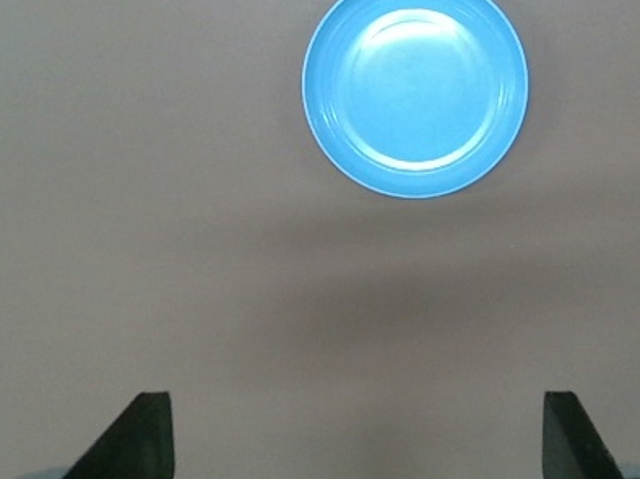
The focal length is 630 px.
<question>I need to point straight at the blue plate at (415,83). How much left/right, how much up/down?
[A] 23 mm to the right; 102 mm down [B] 23 mm to the right; 102 mm up [C] 23 mm to the left; 102 mm down [D] 23 mm to the left; 102 mm up</question>
<answer>B</answer>
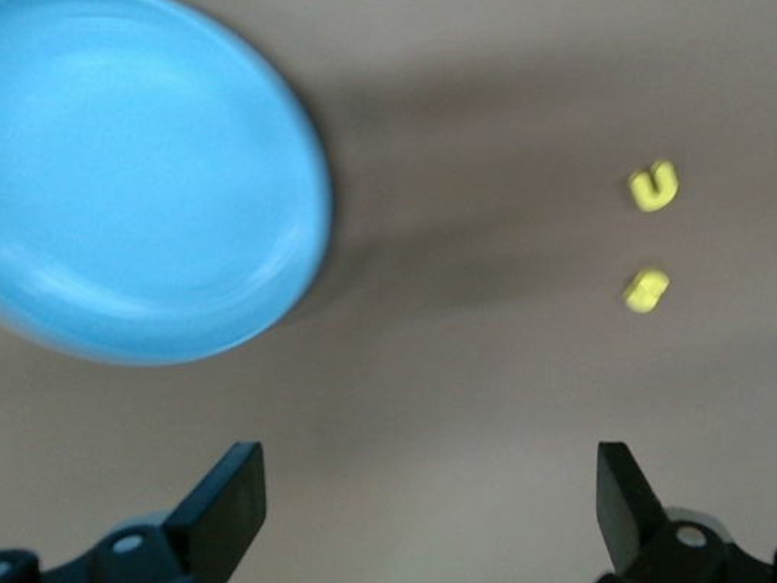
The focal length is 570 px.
<question>I need to point straight at the blue plate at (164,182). How much left/right, how much up/down?
[A] 153 mm to the left; 81 mm up [B] 153 mm to the right; 81 mm up [C] 153 mm to the right; 81 mm down [D] 153 mm to the left; 81 mm down</question>
<answer>A</answer>
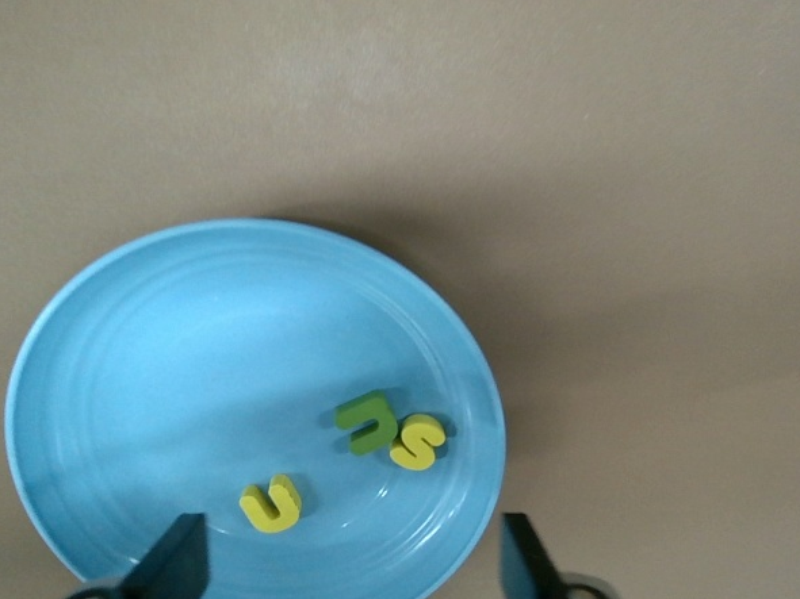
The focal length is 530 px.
<question>I need to point straight at the blue plate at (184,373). How much left/right, how much up/down?
[A] 75 mm to the left; 39 mm down [B] 75 mm to the right; 39 mm down [C] 75 mm to the right; 39 mm up [D] 75 mm to the left; 39 mm up</question>
<answer>D</answer>
